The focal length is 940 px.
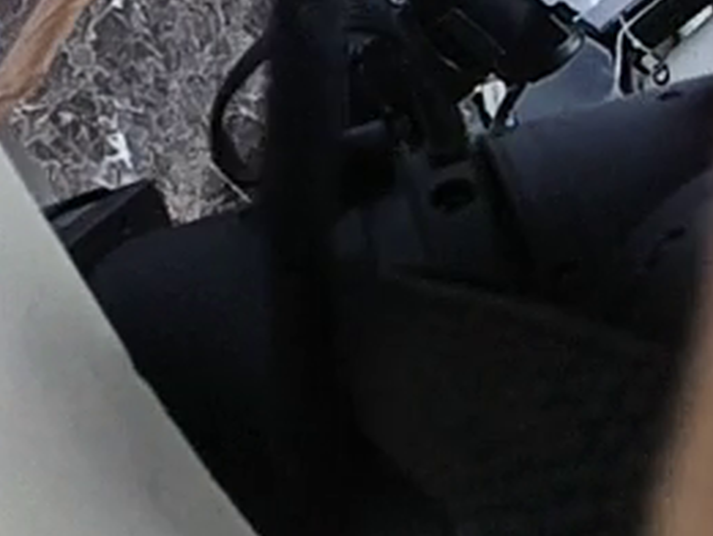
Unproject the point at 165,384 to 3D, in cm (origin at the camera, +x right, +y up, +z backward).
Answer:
(-2.2, -1.3, -10.8)

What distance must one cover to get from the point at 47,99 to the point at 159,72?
6.8cm

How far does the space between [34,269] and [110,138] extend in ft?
1.107

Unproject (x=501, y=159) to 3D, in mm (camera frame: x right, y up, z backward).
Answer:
(17, 13, -111)

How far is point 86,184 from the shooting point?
408mm

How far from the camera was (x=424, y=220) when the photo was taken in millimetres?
107

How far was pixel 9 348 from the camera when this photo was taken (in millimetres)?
102

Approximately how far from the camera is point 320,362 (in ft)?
0.336

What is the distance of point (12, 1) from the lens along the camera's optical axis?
1.420 feet

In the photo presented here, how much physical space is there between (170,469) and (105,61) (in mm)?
382

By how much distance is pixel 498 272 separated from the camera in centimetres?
10.3

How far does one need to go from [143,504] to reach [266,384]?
0.020 meters

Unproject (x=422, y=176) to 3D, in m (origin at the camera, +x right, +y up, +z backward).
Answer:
(0.008, 0.011, -0.111)

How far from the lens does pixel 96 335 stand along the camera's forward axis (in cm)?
10.6

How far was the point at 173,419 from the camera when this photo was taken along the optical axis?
0.107m

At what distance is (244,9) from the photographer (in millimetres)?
529

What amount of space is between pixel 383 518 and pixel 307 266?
29mm

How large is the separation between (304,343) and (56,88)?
0.361 meters
